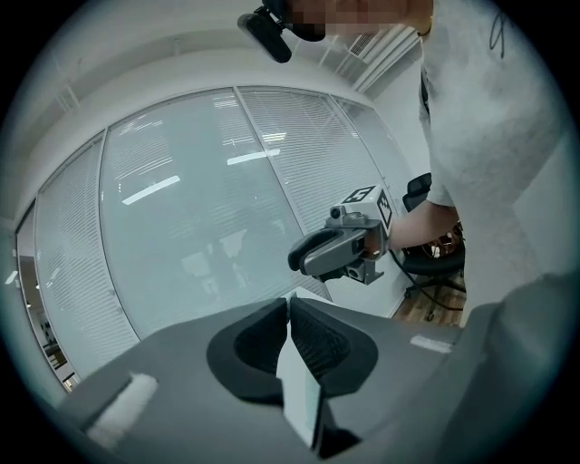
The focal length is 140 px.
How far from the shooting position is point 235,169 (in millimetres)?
692

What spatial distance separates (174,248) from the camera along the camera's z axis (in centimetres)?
53.6

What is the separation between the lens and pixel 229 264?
2.032 feet

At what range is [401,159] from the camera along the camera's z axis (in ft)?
4.93

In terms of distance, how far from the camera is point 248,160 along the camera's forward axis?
28.62 inches

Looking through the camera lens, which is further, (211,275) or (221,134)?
(221,134)

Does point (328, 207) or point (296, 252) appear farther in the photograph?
point (328, 207)

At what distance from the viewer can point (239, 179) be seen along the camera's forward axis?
2.274 feet

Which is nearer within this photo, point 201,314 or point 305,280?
point 201,314

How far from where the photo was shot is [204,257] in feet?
1.91

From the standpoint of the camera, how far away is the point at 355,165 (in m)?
1.06

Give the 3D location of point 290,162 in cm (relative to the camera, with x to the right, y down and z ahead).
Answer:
(0.5, -43.7, 82.3)

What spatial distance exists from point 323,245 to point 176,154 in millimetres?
921

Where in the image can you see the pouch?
(301, 394)

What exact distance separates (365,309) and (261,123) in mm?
1545

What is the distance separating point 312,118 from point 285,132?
38.1 cm

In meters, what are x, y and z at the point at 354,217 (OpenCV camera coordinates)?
(0.102, -0.020, 0.202)

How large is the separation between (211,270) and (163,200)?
0.44m
